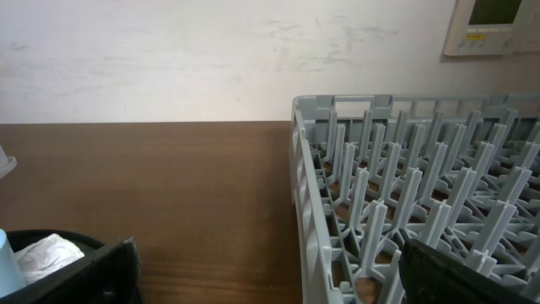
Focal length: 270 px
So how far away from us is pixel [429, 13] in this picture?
0.518 metres

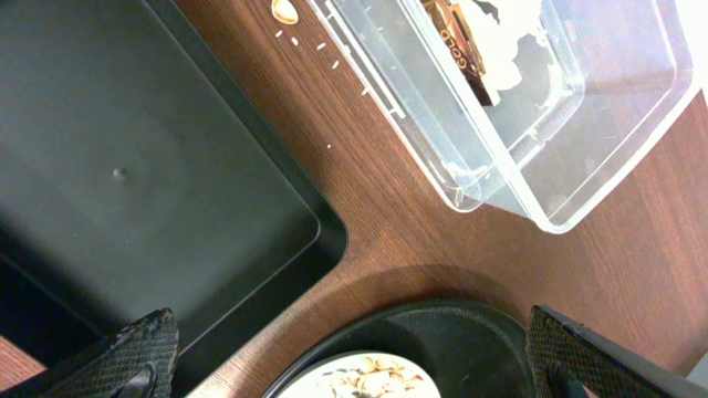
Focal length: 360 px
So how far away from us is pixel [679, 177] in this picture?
0.448 metres

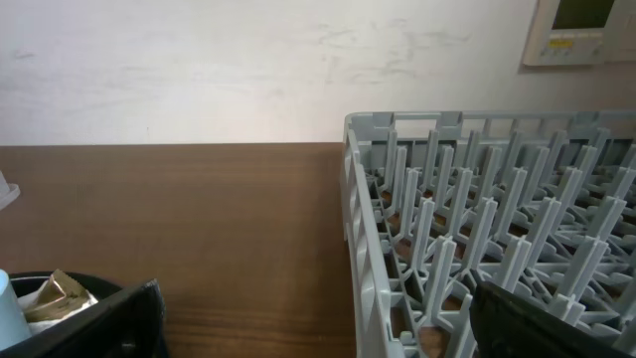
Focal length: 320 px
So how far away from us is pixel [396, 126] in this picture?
0.481 metres

